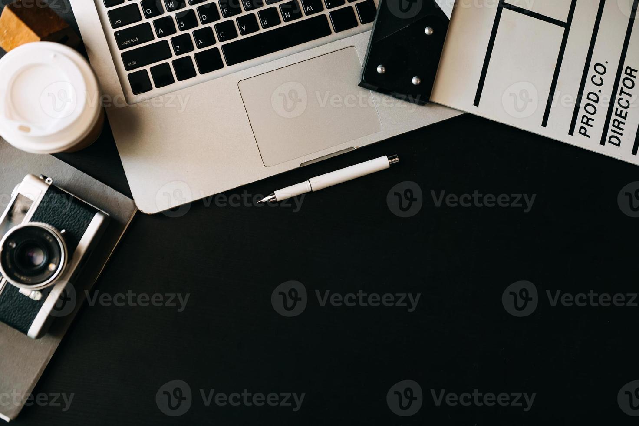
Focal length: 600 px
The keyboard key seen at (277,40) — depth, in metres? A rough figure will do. Around 0.51m.
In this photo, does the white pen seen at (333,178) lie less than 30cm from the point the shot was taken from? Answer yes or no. No.
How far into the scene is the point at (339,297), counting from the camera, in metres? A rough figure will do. Around 0.53m.
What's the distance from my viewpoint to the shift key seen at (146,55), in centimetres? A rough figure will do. Around 50cm.
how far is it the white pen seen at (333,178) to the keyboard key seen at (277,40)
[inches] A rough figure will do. Around 5in.
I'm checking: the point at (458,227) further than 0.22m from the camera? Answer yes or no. Yes.
